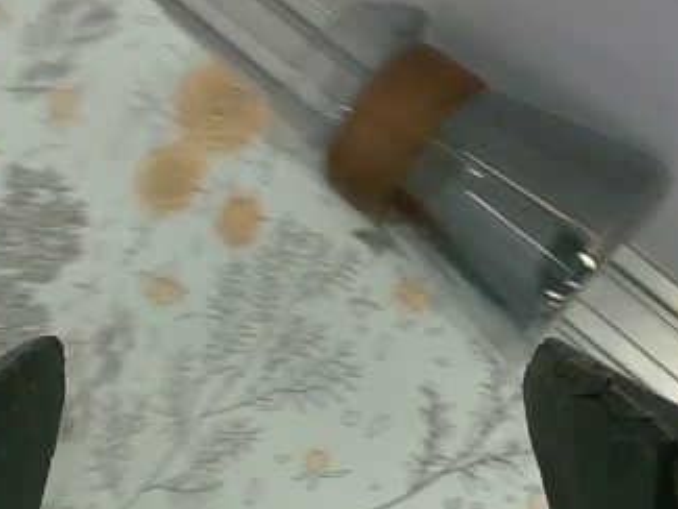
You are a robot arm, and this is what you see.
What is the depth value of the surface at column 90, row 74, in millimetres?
~380 mm

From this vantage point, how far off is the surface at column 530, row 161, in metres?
~0.28 m

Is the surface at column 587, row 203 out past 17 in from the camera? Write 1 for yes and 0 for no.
0

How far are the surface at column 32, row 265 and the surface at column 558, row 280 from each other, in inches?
~9 in

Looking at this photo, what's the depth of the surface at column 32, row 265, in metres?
~0.37 m

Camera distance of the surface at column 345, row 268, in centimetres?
~35 cm

